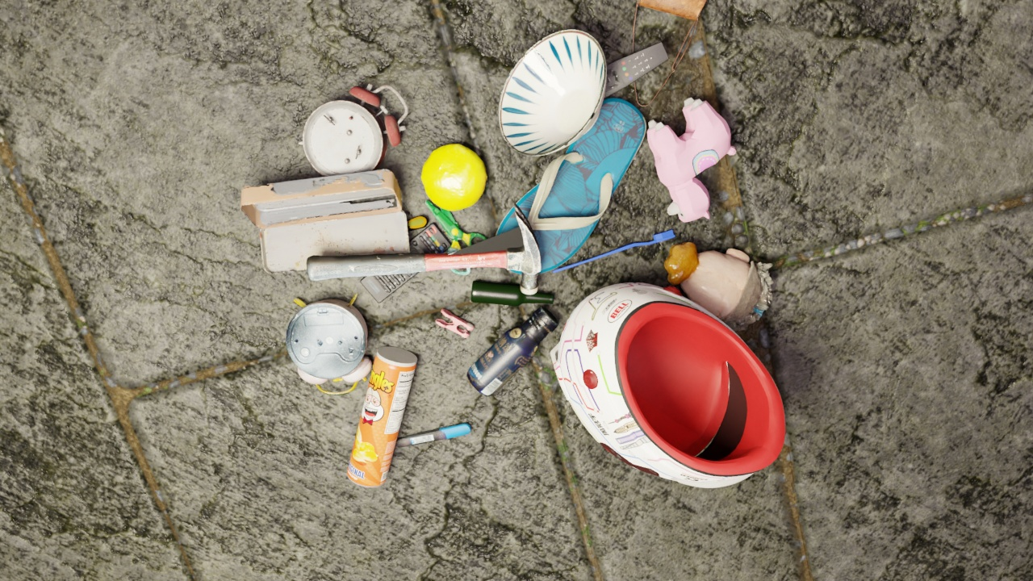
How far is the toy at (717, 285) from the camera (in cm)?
107.9
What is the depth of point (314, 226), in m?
0.992
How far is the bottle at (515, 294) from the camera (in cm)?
110.4
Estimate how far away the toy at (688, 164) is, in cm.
104.0
